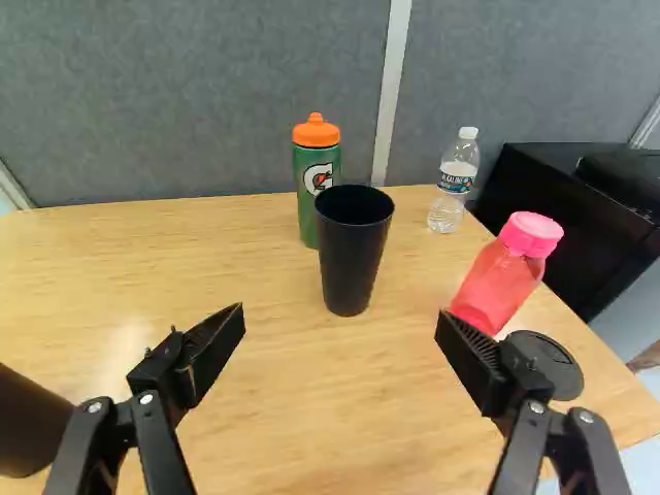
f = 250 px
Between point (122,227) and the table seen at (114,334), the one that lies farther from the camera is point (122,227).
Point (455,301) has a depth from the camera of 33.7 cm.
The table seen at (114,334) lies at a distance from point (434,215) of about 56.2 cm.
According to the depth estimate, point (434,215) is 50.6 cm from the camera.
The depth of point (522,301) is 27.9 cm.
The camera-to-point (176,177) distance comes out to 59.3 cm.
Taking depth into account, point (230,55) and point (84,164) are 41.0 cm apart.
